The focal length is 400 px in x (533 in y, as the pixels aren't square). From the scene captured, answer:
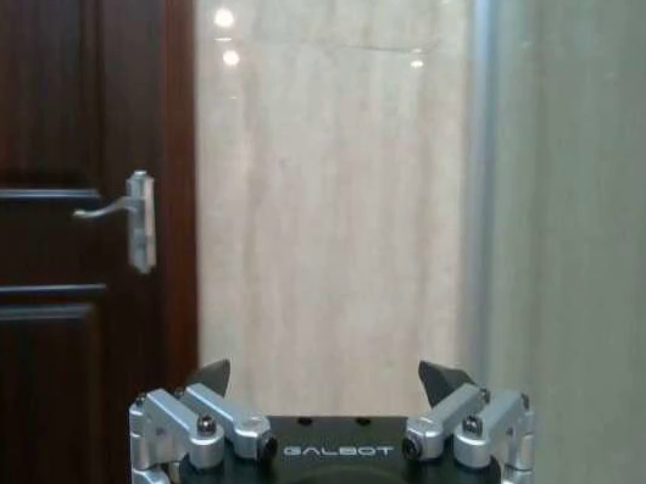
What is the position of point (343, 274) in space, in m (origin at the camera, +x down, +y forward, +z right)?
(0.045, 0.732, 0.035)

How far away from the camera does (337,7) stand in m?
0.699

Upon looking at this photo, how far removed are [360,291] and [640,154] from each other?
563mm

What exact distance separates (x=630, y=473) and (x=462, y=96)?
661 mm

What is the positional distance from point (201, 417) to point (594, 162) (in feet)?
2.803

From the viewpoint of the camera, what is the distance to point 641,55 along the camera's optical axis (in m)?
0.764

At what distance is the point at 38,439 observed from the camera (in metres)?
0.753

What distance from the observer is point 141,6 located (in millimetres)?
732

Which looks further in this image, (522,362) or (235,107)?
(522,362)

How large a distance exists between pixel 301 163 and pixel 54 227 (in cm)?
48.2

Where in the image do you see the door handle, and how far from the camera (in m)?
(131, 217), 0.748 m

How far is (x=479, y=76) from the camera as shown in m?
0.735

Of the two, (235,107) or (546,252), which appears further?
(546,252)

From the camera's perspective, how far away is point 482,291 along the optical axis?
2.438ft

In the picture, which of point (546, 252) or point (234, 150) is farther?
point (546, 252)

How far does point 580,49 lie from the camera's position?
755 millimetres

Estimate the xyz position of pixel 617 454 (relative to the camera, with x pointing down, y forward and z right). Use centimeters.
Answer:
(32.1, 82.6, 59.3)

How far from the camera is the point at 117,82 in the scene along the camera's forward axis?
2.410ft
